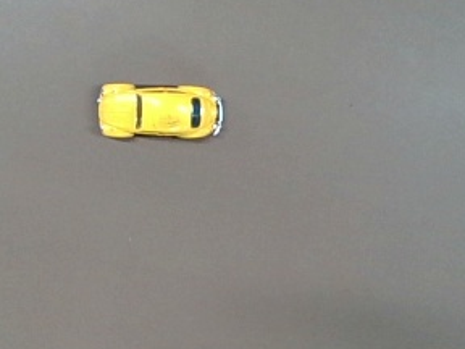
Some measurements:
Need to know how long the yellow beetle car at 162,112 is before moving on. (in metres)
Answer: approx. 0.11 metres
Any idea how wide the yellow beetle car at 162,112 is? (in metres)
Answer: approx. 0.04 metres
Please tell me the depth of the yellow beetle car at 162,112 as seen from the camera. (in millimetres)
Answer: approx. 538 millimetres
